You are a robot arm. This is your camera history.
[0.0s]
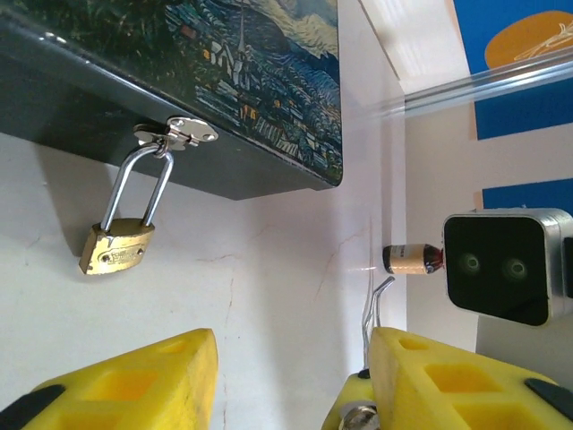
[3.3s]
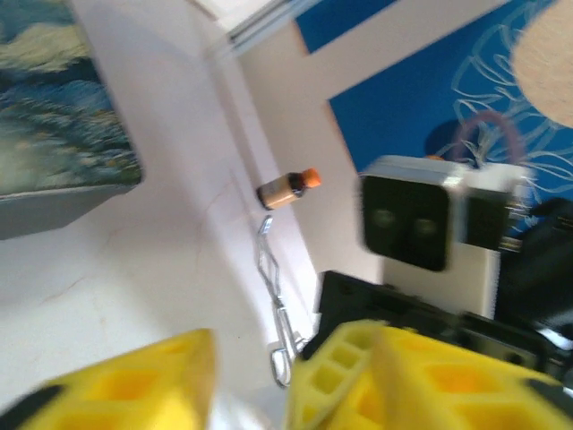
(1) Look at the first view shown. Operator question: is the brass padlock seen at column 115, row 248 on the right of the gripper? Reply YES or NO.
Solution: NO
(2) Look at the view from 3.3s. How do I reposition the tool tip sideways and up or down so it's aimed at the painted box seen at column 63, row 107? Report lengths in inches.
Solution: 5.3 inches to the left and 1.6 inches up
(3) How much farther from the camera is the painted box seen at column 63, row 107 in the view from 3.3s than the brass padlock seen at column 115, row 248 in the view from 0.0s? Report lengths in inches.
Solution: 1.6 inches
